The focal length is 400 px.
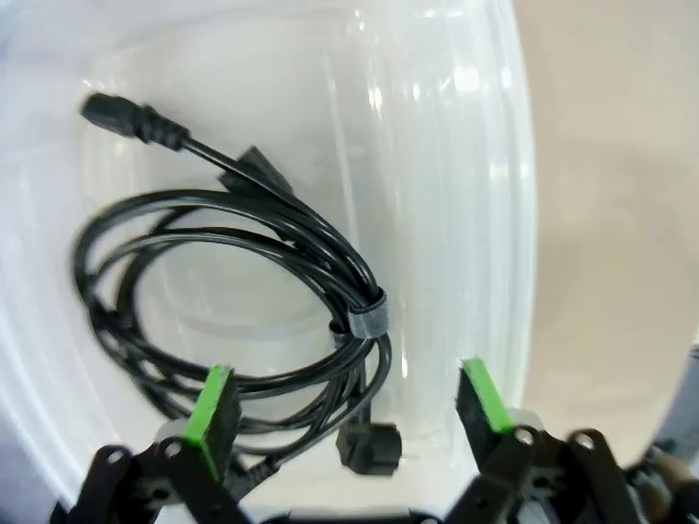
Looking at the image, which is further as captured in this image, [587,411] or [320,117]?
[587,411]

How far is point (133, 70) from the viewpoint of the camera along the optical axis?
0.171m

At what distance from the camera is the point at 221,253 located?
21.5cm

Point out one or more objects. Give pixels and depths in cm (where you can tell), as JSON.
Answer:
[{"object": "grey band", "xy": [366, 319]}, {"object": "stored coil", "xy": [317, 248], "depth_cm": 17.1}, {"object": "plug", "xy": [366, 448], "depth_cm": 21.9}]

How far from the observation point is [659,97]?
20.6cm

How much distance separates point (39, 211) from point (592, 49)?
0.336m

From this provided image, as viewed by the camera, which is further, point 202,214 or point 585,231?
point 585,231

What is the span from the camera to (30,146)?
141 millimetres

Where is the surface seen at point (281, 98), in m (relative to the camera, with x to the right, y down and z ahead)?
(-0.035, -0.088, 0.189)

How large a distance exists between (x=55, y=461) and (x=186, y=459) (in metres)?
0.123

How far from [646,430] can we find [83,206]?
1.744ft

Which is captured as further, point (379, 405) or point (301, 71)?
point (379, 405)

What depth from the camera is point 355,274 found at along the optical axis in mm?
172

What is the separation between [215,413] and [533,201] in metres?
0.213

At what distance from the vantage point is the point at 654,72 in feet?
0.655

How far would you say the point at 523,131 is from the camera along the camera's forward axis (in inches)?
8.35

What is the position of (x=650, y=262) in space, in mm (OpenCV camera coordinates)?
(239, -5, 249)

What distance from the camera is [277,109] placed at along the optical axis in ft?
0.628
